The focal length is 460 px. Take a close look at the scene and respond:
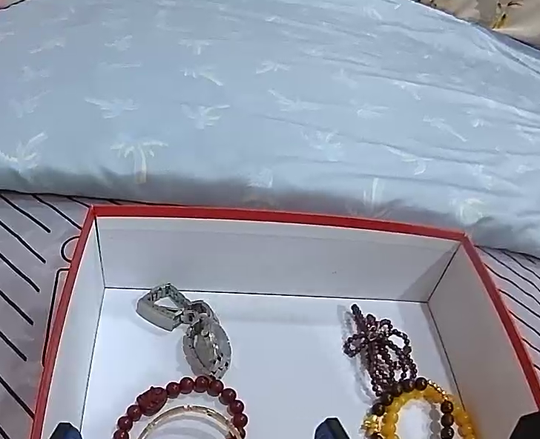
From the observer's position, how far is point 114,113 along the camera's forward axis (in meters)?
0.367

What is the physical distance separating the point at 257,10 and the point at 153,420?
0.688 metres

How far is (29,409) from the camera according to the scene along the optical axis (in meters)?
0.194

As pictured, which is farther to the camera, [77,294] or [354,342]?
[354,342]

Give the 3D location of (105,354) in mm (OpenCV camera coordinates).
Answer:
(-90, 73, 231)

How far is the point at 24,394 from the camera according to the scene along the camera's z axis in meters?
0.199

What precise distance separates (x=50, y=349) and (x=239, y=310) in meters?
0.131

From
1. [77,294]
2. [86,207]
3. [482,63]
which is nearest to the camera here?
[77,294]

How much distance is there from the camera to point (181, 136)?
1.154ft

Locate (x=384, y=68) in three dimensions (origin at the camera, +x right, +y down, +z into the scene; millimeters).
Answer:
(161, -211, 596)

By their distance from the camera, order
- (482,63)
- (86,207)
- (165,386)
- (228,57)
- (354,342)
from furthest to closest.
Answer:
(482,63)
(228,57)
(86,207)
(354,342)
(165,386)

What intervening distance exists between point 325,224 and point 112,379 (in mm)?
145

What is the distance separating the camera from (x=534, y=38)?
0.964m

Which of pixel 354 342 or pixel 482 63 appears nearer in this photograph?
pixel 354 342

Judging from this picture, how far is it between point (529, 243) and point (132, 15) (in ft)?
1.915

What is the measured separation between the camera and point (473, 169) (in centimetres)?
41.5

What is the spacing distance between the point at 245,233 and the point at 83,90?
0.249 meters

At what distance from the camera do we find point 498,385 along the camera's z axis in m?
0.219

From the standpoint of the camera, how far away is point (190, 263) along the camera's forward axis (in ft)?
0.865

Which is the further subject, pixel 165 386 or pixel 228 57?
pixel 228 57

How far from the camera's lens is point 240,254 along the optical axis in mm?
264

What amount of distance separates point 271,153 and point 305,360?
0.167m

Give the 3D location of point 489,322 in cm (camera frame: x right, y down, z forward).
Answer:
(12.9, 5.3, 23.8)
